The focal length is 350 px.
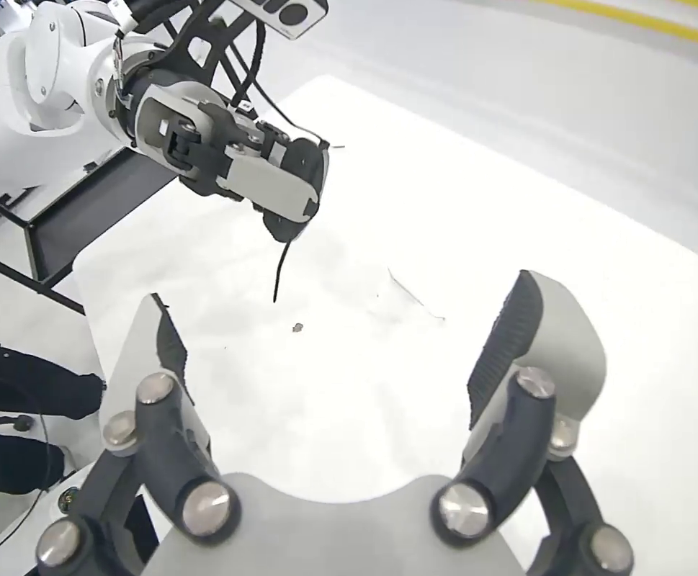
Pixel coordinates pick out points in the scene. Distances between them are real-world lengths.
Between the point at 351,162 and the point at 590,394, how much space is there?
0.482 m

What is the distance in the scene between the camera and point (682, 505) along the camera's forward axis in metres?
0.257

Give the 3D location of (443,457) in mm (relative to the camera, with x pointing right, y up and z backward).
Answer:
(81, -150, -319)

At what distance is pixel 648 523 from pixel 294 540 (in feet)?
1.098

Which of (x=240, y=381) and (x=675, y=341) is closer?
(x=675, y=341)

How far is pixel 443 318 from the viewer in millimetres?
374

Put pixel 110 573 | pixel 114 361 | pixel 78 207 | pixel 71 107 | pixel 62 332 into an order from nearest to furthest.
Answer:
1. pixel 110 573
2. pixel 71 107
3. pixel 114 361
4. pixel 78 207
5. pixel 62 332

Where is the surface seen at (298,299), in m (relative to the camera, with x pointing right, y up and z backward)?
(-0.065, -0.019, -0.436)

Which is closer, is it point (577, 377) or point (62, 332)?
point (577, 377)

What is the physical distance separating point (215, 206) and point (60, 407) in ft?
2.507

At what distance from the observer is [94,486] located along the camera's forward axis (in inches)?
3.00

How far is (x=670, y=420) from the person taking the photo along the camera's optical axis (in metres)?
0.281

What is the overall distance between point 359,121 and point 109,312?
47.9 centimetres

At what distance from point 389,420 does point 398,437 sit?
0.054 ft

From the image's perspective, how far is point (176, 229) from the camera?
55.2 centimetres

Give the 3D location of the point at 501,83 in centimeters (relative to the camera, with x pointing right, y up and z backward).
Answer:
(58.5, 77.8, -126.3)

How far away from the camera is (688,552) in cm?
24.4

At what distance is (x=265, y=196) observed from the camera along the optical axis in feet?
0.618

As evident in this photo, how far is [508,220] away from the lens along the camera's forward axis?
0.401m

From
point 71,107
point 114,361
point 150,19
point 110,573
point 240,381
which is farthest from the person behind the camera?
point 114,361

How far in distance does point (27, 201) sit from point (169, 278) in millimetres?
2109

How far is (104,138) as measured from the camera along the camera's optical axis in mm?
274

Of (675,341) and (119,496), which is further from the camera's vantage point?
(675,341)
